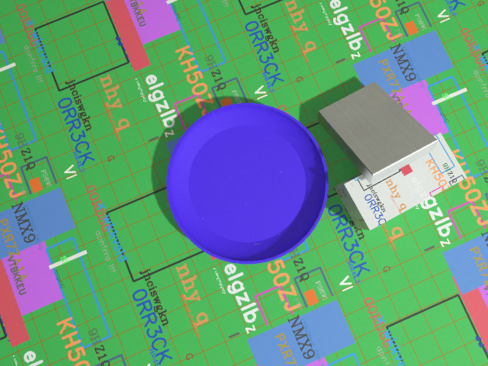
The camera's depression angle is 85°.
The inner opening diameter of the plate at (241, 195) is 127 mm.
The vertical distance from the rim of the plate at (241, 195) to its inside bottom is 11 mm.
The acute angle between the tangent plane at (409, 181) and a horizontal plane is 0°.
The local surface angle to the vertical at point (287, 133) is 59°.
